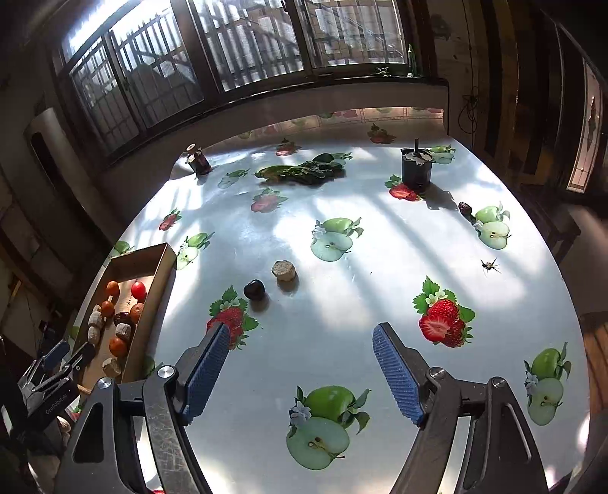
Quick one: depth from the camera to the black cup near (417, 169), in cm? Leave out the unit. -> 35.0
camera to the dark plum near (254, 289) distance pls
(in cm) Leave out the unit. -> 29.0
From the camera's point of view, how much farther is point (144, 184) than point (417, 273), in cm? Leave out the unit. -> 121.2
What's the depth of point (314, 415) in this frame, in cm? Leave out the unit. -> 19.4
